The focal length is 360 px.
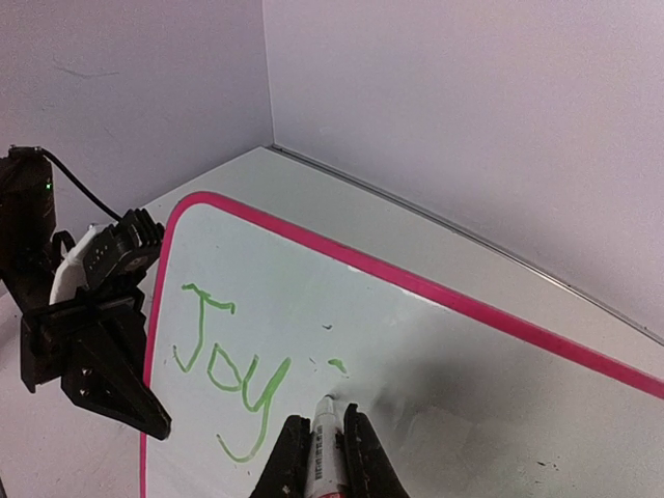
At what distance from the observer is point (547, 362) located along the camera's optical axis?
0.106m

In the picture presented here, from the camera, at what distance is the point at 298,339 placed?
0.472ft

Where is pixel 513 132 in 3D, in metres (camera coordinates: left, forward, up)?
(-0.263, 0.432, 0.166)

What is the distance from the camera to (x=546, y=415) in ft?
0.347

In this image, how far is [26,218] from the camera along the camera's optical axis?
0.187m

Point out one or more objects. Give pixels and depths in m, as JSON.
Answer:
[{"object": "marker", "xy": [324, 436], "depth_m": 0.083}, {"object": "writing", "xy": [228, 368], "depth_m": 0.161}]

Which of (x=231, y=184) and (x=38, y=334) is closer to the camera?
(x=38, y=334)

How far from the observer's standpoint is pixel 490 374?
0.115 metres

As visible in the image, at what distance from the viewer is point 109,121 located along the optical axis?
1.695 ft

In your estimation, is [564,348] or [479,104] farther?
[479,104]

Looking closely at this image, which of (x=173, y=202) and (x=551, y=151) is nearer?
(x=551, y=151)

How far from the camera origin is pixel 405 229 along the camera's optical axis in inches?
21.50

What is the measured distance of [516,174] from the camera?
46.1 cm

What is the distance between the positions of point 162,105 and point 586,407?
0.709m

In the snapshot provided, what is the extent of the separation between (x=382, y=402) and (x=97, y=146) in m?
0.619

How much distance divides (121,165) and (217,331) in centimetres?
56.0

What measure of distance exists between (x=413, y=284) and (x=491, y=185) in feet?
1.486

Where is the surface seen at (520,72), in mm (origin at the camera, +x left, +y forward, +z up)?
(-257, 380, 235)
